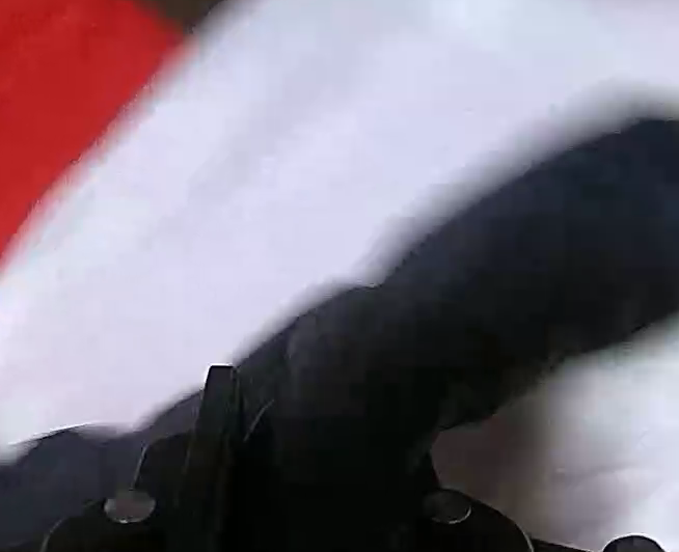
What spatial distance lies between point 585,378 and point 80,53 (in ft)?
1.77

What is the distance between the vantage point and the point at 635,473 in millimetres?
147

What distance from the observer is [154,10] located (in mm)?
560

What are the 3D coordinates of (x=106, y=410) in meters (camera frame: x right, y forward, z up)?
(-0.119, 0.311, -0.072)

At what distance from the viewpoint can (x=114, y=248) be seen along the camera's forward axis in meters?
0.40

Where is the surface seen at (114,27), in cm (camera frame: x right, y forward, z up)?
(-21.0, 54.1, 23.3)

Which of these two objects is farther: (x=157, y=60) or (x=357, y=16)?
(x=157, y=60)

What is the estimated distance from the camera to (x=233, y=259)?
0.30 metres

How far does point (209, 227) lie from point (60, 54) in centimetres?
33.9

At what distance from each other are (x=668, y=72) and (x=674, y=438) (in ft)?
0.41

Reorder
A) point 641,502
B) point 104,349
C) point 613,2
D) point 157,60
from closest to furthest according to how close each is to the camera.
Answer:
point 641,502, point 613,2, point 104,349, point 157,60

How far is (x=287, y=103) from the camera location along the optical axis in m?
0.35

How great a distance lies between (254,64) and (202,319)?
0.637 feet

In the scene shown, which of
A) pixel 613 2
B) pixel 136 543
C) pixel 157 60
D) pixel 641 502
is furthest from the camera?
pixel 157 60

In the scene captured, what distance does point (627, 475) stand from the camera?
0.484ft

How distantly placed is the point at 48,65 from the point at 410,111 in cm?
43.1

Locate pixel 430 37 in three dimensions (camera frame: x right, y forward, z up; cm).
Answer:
(4.5, 28.8, 11.2)

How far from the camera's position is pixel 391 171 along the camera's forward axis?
260mm

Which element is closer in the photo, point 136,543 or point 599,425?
point 136,543

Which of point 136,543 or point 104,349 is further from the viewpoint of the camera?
point 104,349

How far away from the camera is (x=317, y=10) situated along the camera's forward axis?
38.8 cm

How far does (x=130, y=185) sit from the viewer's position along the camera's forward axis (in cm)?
43.6

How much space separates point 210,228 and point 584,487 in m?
0.24
